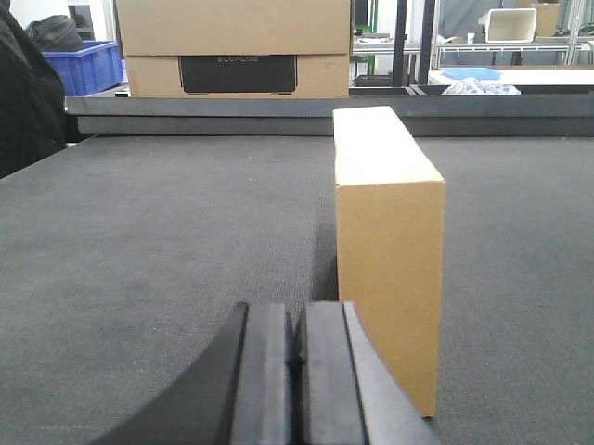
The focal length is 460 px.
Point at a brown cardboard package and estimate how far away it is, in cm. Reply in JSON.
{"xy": [391, 190], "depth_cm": 22.6}
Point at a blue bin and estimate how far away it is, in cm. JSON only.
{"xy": [89, 69], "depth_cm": 161.9}
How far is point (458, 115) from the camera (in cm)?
91.2
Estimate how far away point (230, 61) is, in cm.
93.6
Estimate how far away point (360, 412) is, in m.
0.076
